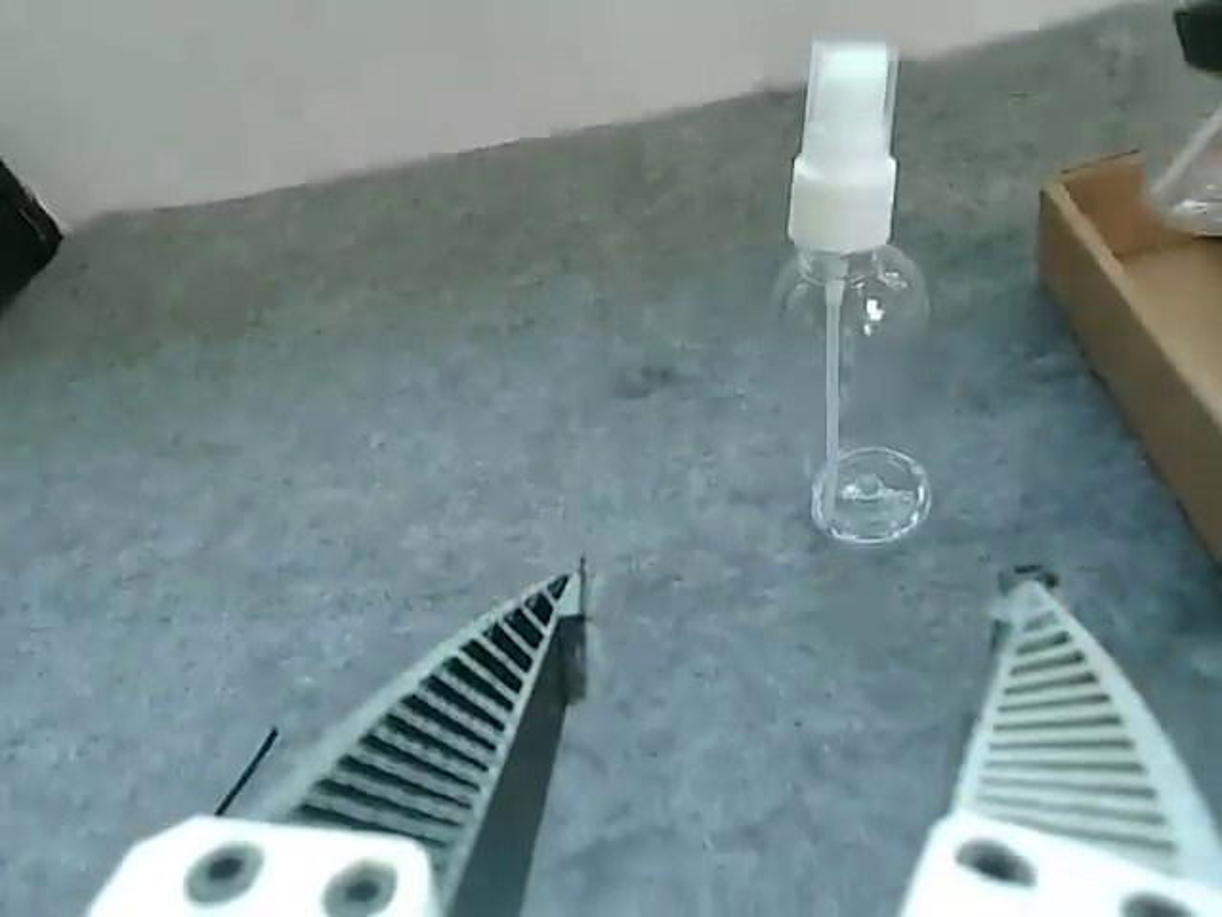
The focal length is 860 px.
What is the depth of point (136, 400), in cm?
42.6
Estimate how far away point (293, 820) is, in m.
0.083
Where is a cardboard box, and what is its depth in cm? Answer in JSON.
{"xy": [1156, 344], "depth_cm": 23.6}
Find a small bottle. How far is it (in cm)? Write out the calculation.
Pixel: (850, 287)
Edges: (782, 302), (922, 283)
Apparent size = √((922 - 782)² + (302 - 283)²) = 141 px
Real size ≈ 3.3 cm
Distance from the camera = focal length × real size / apparent size = 860 × 3.3 / 141 = 20.1 cm
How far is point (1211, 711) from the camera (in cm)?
21.0
